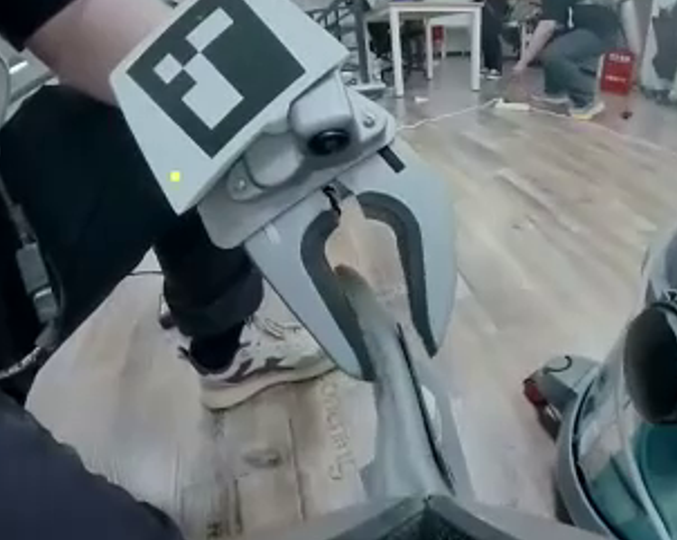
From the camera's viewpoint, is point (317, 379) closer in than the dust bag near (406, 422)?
No.

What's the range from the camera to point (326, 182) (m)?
Approximately 0.174 metres.

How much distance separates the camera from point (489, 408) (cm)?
Approximately 44.4 centimetres.

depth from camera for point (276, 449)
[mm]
Approximately 481 millimetres.

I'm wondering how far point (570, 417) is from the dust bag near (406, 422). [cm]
Approximately 29.3 centimetres.

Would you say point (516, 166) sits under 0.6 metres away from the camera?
No.

